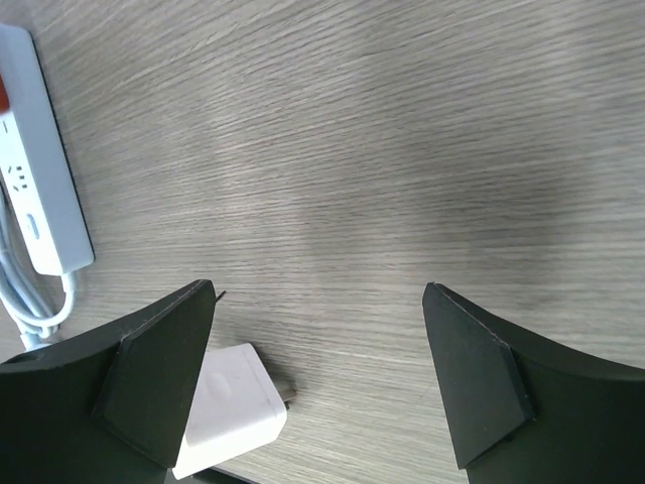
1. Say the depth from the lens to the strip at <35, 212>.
28.1 cm
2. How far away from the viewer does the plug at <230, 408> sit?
20.0 cm
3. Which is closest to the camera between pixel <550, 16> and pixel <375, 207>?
Pixel <550, 16>
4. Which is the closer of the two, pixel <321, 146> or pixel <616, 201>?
Pixel <616, 201>
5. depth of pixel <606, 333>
14.3 cm
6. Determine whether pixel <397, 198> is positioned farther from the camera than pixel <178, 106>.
No
